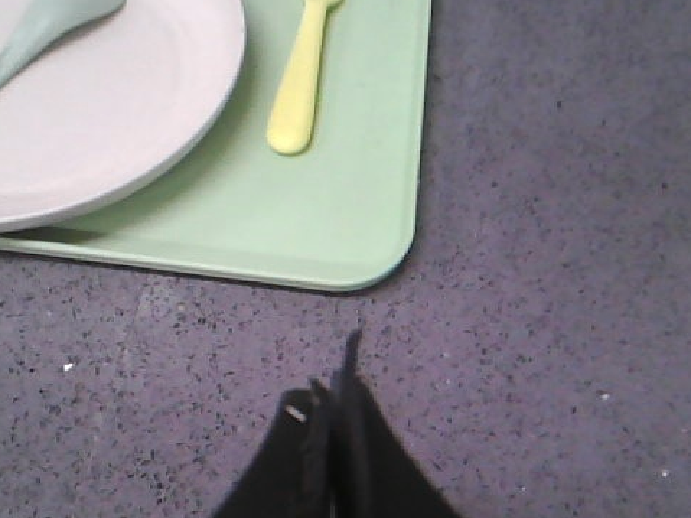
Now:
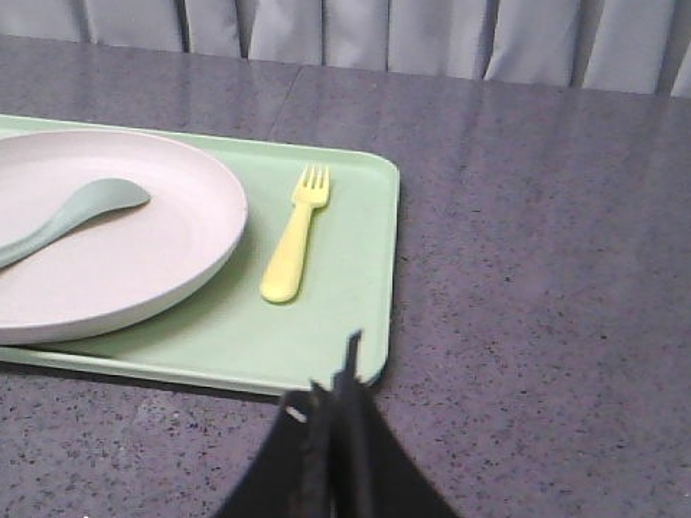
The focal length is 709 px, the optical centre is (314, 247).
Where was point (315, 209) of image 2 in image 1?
[329, 8]
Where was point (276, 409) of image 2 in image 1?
[290, 296]
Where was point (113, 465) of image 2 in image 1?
[118, 372]
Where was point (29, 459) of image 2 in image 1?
[29, 367]
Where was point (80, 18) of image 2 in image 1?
out of view
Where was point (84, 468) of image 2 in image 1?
[88, 376]
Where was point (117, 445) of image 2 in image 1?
[121, 347]
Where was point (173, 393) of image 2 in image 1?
[176, 279]
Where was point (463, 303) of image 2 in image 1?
[505, 143]
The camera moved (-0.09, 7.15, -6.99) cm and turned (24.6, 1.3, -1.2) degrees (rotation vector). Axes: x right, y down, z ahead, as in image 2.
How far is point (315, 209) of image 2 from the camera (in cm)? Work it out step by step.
Same point in image 1: (329, 8)
Lens distortion: small
Corrected for the turn = (329, 8) rotated by (-24.6, -1.3, 1.2) degrees = (314, 321)
Disparity in y = 321 − 209 = 112 px
Pixels from centre = 321 − 247 = 74 px
Depth = (focal length × move down − pixels from centre × move ahead) / disparity = (709 × 7.15 − 74 × (-6.99)) / 112 = (5069.35 − (-517.26)) / 112 = 5586.61 / 112 = 49.9 cm
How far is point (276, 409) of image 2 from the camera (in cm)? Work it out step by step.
Same point in image 1: (290, 296)
Lens distortion: small
Corrected for the turn = (290, 296) rotated by (-24.6, -1.3, 1.2) degrees = (265, 632)
Disparity in y = 632 − 409 = 223 px
Pixels from centre = 632 − 247 = 385 px
Depth = (focal length × move down − pixels from centre × move ahead) / disparity = (709 × 7.15 − 385 × (-6.99)) / 223 = (5069.35 − (-2691.15)) / 223 = 7760.5 / 223 = 34.8 cm
